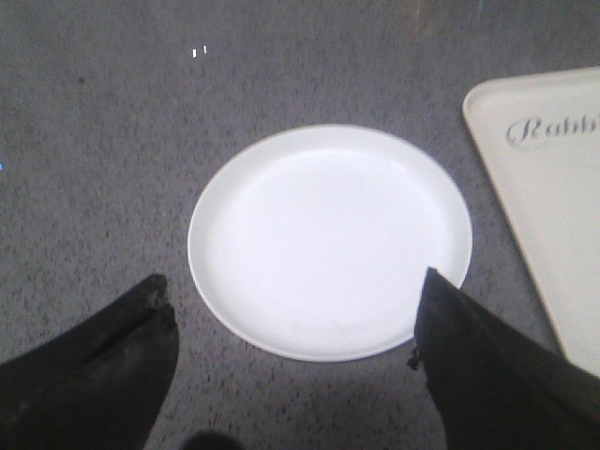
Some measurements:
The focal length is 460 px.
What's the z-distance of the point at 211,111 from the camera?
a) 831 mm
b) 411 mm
b)
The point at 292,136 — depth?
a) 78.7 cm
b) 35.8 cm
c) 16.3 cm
b)
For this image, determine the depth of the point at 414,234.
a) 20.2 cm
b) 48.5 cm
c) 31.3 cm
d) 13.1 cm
c)
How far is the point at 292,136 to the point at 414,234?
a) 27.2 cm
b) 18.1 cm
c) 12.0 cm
c)
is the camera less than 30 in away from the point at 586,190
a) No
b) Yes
b)
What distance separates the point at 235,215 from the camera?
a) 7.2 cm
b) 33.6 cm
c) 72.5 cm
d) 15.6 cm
b)
